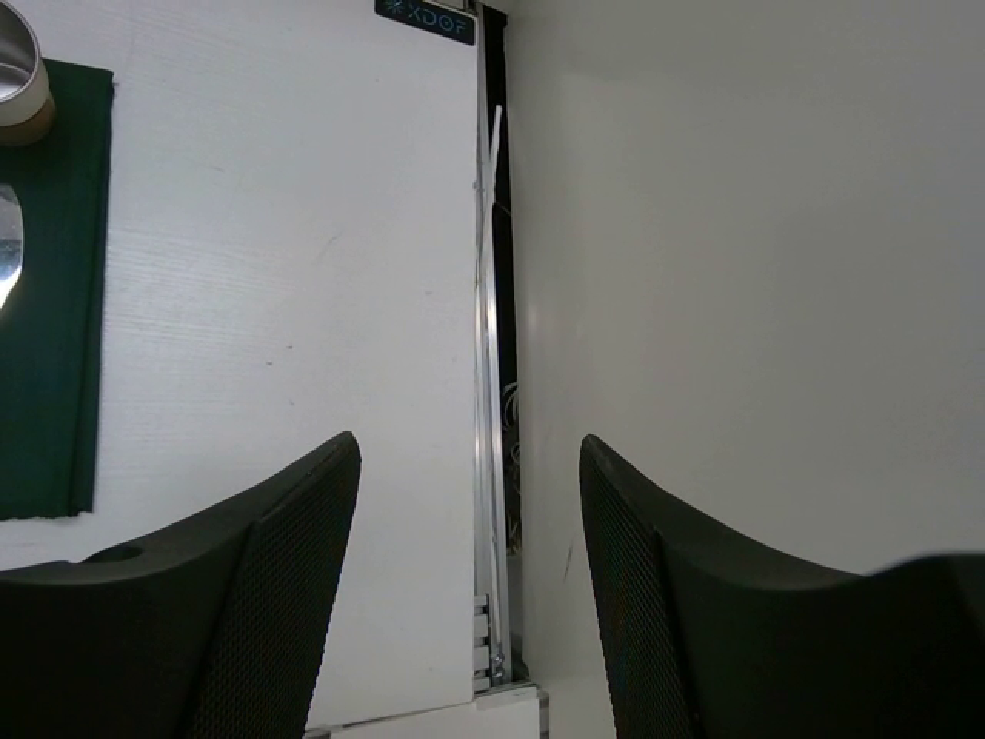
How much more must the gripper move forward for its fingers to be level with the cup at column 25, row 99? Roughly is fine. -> 32 cm.
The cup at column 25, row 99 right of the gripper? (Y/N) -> N.
